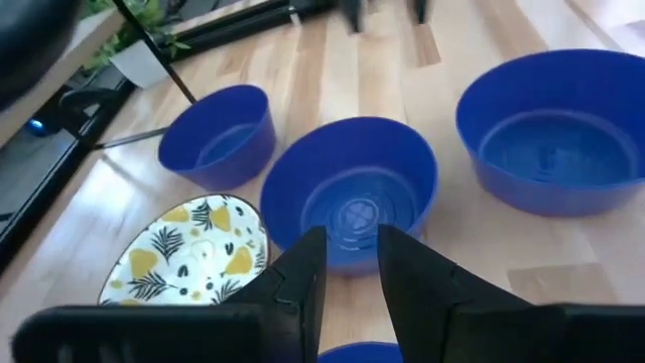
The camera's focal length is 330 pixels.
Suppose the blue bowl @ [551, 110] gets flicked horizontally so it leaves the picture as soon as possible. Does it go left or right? Right.
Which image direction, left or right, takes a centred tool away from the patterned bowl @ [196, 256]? Right.
